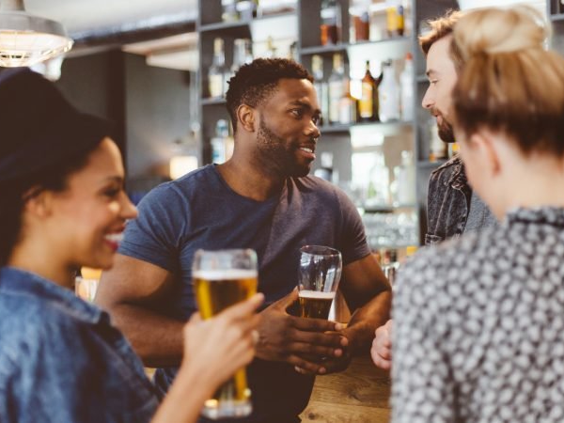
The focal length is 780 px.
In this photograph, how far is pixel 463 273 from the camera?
98 cm

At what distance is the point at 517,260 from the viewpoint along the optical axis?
3.24 feet

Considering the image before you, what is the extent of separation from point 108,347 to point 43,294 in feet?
0.41

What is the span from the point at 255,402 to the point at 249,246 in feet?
1.38

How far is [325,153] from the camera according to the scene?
4.64 metres

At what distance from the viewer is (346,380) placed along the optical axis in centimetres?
231

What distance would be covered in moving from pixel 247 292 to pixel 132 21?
576 cm

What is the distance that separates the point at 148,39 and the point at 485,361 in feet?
19.2

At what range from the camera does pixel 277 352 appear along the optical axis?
180 centimetres

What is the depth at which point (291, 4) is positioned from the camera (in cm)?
508

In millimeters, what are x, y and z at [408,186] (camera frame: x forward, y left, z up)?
(4552, -740, 146)

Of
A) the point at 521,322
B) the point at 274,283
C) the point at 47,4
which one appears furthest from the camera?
the point at 47,4

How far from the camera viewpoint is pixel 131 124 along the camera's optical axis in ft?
31.3

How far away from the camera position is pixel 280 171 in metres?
2.28

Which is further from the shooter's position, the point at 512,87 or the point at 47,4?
the point at 47,4

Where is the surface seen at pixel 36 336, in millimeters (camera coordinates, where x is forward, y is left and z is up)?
(1087, 341, -174)

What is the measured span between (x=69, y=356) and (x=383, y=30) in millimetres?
5122

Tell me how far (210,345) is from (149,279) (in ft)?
3.30

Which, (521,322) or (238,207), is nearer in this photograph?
(521,322)

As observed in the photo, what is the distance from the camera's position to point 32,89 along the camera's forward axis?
1176 mm

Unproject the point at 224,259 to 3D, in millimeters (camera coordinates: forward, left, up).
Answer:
(1118, 83, -69)

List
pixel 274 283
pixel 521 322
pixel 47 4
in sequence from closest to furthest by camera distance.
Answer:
pixel 521 322, pixel 274 283, pixel 47 4

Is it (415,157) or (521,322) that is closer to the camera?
(521,322)
